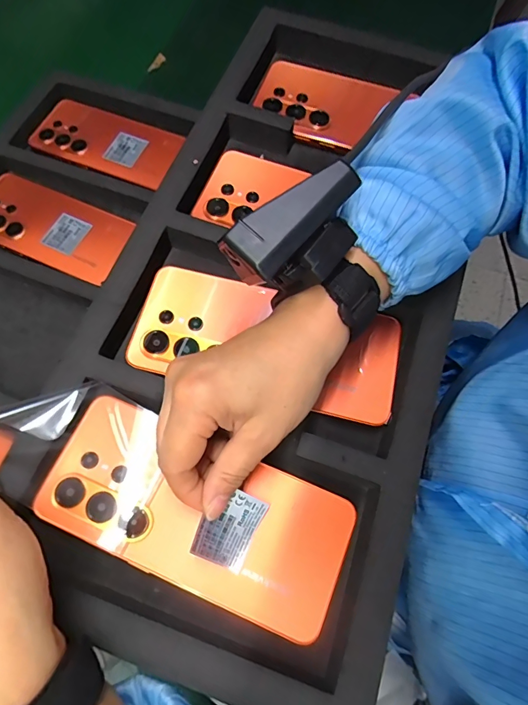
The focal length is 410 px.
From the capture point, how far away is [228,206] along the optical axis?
0.312m

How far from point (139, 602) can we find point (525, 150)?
0.317 meters

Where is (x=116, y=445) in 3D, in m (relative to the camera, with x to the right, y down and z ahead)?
(-0.088, 0.055, 0.242)

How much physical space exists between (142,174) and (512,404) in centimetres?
39.8

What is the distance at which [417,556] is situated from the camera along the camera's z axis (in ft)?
0.915

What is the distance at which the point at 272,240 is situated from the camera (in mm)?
195

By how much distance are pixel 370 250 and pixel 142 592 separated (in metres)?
0.222

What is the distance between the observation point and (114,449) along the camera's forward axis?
0.790ft

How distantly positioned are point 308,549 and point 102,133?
46.6cm

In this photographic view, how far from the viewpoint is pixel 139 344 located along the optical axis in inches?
10.39

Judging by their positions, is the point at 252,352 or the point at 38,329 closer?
the point at 252,352

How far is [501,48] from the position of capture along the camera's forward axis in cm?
23.0

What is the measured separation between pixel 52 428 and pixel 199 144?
0.227m

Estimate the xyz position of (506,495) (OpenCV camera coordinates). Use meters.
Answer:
(0.141, 0.084, 0.238)

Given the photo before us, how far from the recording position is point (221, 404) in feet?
0.615

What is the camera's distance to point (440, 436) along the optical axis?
0.959 feet

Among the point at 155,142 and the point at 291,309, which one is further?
the point at 155,142

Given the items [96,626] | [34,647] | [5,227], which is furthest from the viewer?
[5,227]

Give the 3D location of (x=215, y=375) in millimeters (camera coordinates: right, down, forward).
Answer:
(-23, 11, 191)

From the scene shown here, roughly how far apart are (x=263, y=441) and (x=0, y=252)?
34.2 cm

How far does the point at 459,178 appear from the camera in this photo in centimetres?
22.9

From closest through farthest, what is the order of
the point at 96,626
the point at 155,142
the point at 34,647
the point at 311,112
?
the point at 34,647 → the point at 96,626 → the point at 311,112 → the point at 155,142

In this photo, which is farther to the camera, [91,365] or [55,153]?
[55,153]
